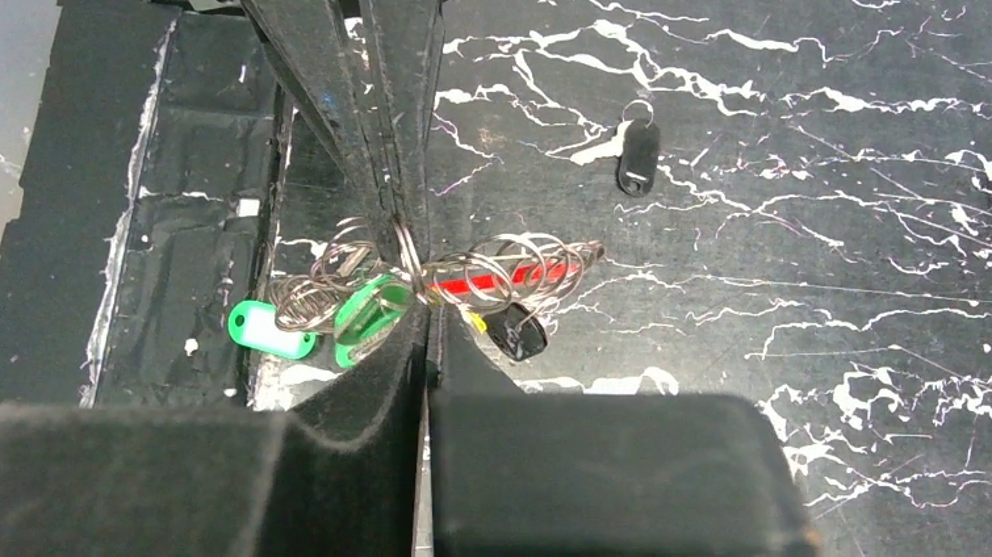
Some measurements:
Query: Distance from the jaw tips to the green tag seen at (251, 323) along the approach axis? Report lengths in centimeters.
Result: 6.8 cm
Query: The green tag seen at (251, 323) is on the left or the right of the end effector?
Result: Left
